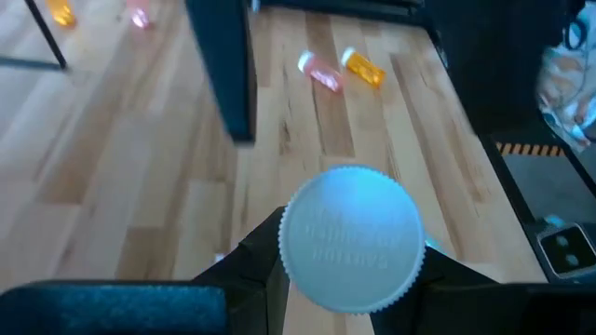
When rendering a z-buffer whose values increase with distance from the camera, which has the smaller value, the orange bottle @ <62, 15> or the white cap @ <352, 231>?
The white cap.
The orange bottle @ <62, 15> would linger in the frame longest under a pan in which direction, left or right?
Left.
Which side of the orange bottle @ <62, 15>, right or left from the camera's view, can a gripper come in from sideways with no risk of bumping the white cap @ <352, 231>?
Left.
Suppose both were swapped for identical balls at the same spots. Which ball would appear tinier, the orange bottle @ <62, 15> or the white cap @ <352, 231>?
The orange bottle.
